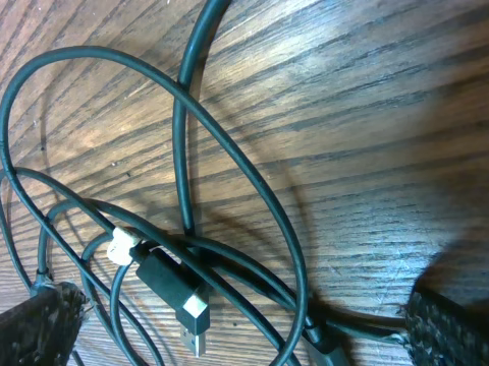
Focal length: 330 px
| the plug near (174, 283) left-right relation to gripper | left |
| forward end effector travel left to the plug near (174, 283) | 2 cm |
